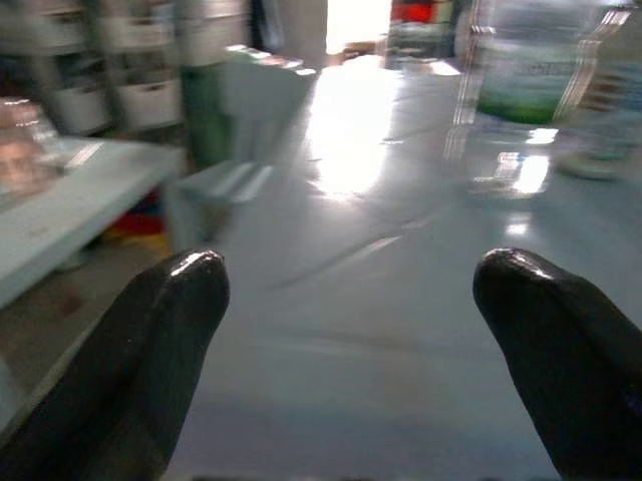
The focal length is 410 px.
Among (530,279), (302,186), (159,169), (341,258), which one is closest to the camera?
(530,279)

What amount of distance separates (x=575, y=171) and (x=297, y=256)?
24.7 centimetres

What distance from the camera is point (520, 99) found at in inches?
9.43

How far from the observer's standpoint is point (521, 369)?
83 mm

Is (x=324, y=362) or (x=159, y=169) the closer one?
(x=324, y=362)

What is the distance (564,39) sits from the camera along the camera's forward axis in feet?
0.733

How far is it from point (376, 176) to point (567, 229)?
0.140 meters

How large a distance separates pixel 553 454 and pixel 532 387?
1.2cm

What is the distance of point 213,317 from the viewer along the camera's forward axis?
3.76 inches

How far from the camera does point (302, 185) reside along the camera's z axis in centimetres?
30.5

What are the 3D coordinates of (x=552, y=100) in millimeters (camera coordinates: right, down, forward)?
(135, -83, 239)

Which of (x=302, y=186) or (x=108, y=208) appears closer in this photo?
(x=302, y=186)

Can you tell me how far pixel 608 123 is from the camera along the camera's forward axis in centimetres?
29.8

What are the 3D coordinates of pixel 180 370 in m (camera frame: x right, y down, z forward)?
(-0.027, 0.024, 0.075)

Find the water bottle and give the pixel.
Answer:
[522, 90]

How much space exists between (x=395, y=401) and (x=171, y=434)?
9.2 cm

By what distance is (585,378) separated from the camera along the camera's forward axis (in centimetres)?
6.4

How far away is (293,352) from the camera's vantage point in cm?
16.2
